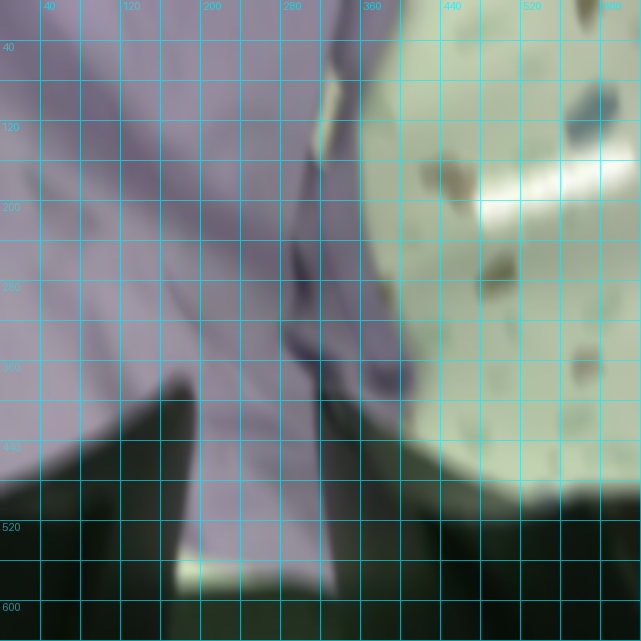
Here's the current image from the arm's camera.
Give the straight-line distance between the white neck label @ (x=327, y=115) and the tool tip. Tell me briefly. Straight-line range from the fingertips to the white neck label @ (x=327, y=115): 90mm.
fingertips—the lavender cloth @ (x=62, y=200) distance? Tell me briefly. The gap between the jaw tips and the lavender cloth @ (x=62, y=200) is about 109mm.
